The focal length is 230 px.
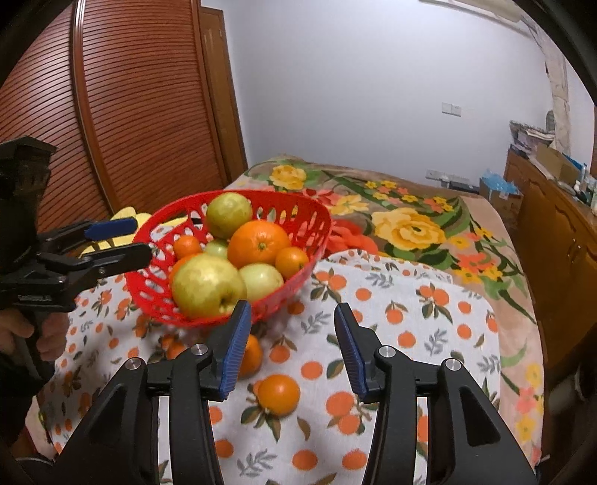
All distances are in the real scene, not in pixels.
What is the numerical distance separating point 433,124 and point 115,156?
212.9cm

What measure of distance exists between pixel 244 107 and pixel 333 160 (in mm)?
1081

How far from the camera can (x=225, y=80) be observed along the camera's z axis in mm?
1698

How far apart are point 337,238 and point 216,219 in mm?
577

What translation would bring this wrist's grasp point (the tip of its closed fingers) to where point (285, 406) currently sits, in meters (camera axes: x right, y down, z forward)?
(-0.007, 0.095, 0.026)

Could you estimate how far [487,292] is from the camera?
503 millimetres

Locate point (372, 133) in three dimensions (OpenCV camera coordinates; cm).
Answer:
(69.3, -98.9, 173.8)

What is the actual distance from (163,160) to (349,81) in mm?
1573

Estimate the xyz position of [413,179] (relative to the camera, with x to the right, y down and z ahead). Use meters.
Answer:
(1.104, -0.620, 1.828)

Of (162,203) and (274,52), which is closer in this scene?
(162,203)

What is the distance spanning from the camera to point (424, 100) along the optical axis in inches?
52.61

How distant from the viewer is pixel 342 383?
0.608 feet

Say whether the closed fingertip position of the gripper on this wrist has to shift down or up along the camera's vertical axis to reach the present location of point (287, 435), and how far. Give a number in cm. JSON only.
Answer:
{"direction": "down", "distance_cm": 12.7}

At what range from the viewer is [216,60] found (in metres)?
1.506

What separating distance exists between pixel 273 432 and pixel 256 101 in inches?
95.59

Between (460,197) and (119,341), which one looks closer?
(119,341)

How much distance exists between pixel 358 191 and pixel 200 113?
94.9 cm

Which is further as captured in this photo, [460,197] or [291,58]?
[291,58]

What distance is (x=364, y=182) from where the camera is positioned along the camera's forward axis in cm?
114.8

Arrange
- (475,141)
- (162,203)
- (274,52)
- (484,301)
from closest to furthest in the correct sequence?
(484,301), (162,203), (475,141), (274,52)

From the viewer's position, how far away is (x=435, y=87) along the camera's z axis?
3.976 feet

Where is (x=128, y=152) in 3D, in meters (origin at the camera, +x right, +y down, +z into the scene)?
(-0.689, -0.396, 0.717)

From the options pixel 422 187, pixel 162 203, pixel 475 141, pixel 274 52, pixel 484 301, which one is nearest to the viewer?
pixel 484 301

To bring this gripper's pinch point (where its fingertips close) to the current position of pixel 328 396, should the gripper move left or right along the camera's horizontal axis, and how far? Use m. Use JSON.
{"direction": "right", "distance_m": 0.032}

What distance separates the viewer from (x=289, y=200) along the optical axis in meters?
0.309

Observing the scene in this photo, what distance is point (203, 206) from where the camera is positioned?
0.369 meters

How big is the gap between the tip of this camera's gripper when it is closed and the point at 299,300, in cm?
14.9
